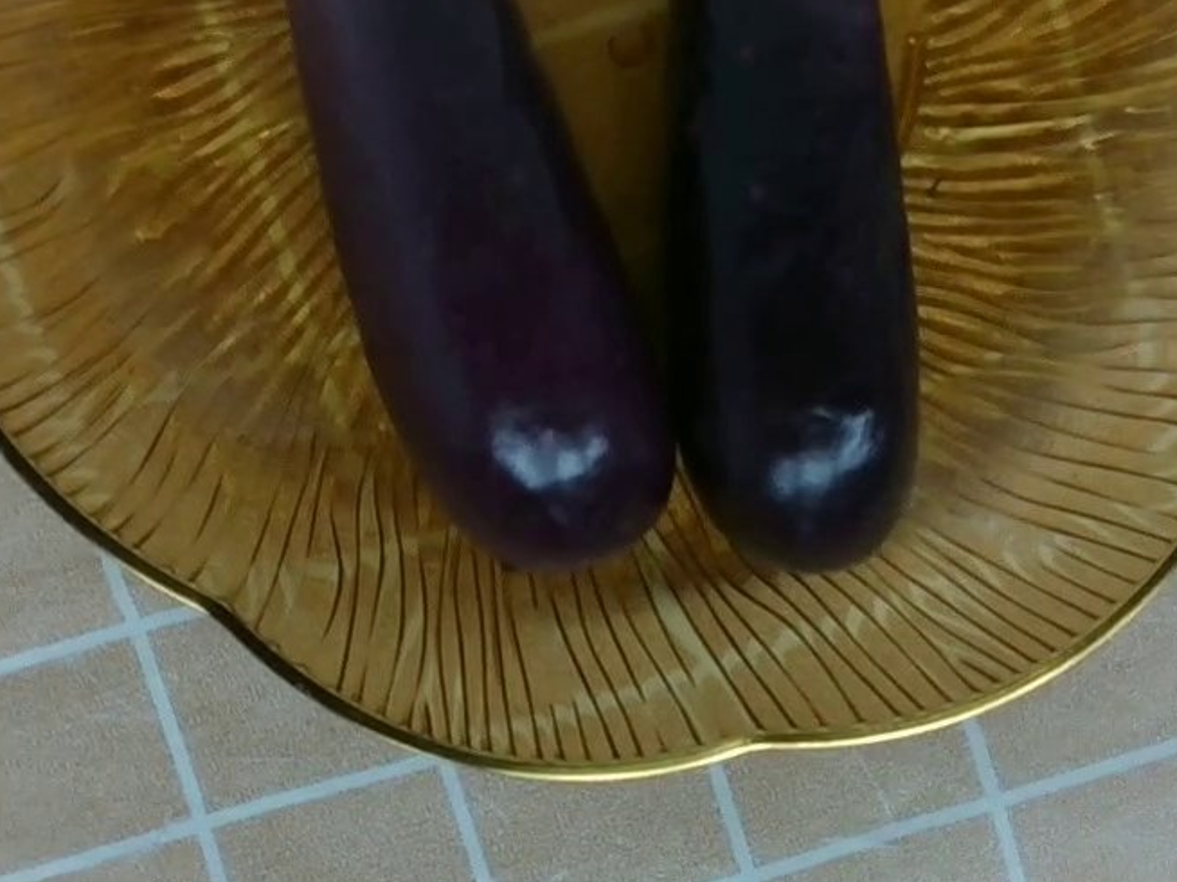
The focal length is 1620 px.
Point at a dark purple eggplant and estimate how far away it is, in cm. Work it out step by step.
Pixel: (515, 366)
Opposite edges: (352, 304), (600, 215)
Apparent size = √((600 − 352)² + (304 − 215)²) = 263 px
True size ≈ 4.2 cm
Depth = focal length × true size / apparent size = 1620 × 4.2 / 263 = 25.9 cm
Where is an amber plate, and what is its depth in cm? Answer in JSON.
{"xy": [1170, 132], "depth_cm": 28.1}
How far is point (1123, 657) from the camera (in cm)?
30.2
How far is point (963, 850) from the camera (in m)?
0.306
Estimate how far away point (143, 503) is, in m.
0.269
